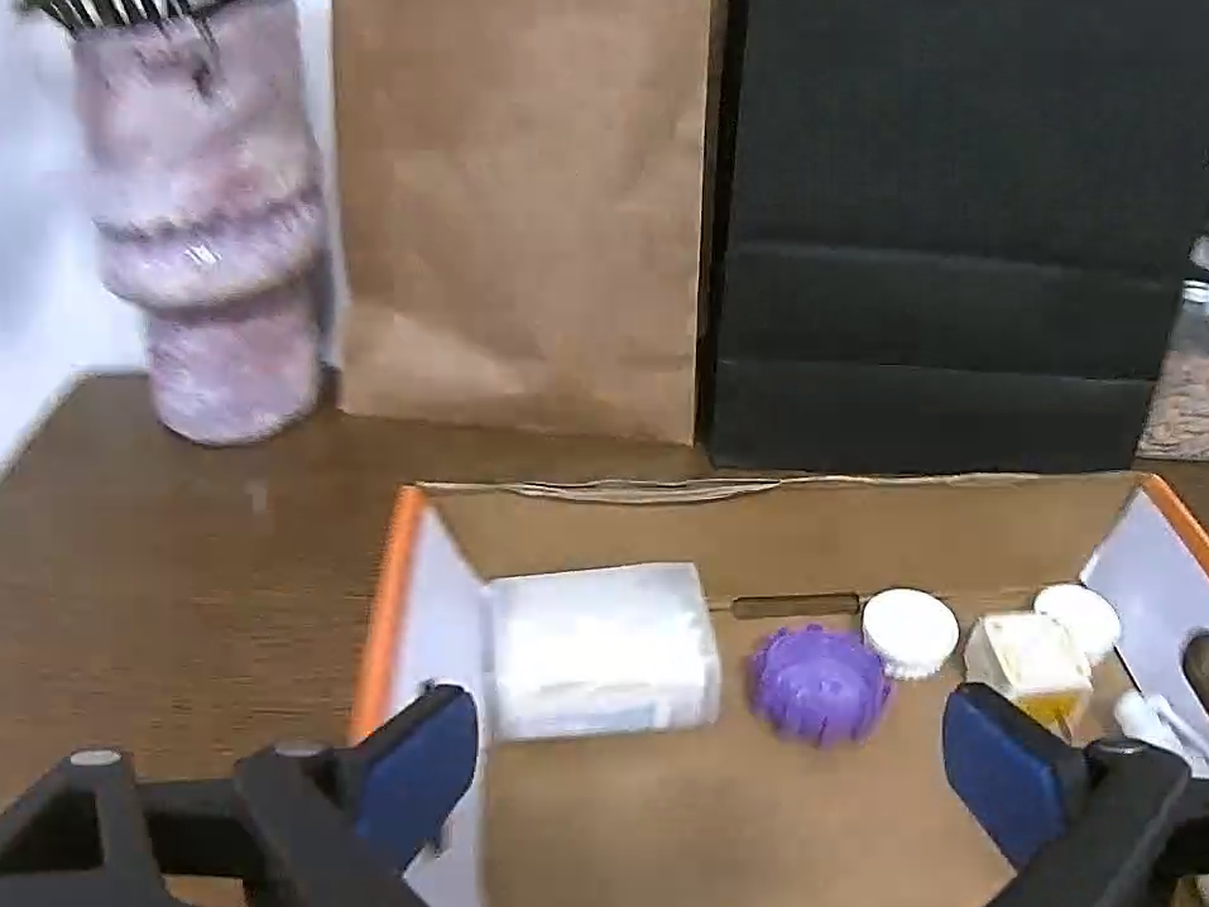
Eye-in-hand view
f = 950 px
<question>i wonder if the purple toothed cap is wider than 5 inches
1) No
2) Yes</question>
<answer>1</answer>
<question>Tell me how far into the scene the brown paper bag @ (517, 89) sits, measured from the camera.
1) 10.6 inches
2) 17.6 inches</question>
<answer>2</answer>
